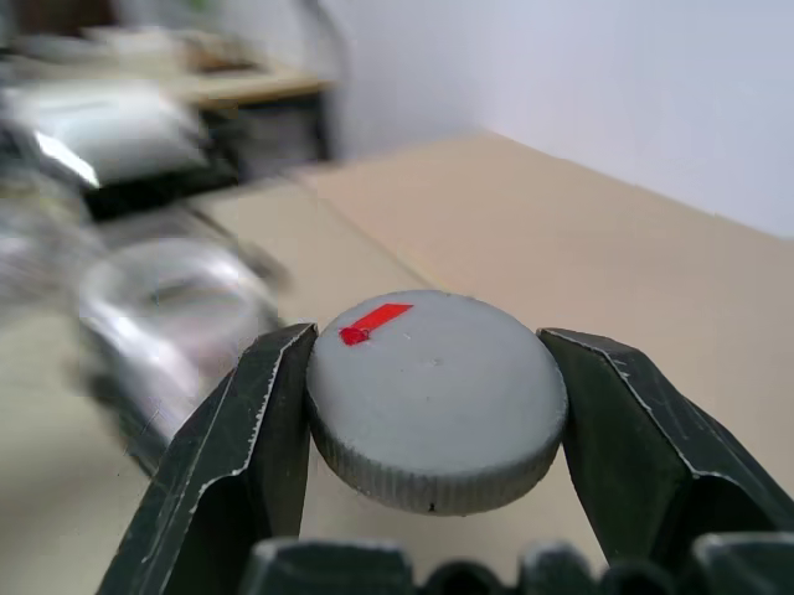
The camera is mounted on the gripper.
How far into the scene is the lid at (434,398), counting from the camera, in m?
0.083 m
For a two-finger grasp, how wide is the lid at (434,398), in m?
0.045 m
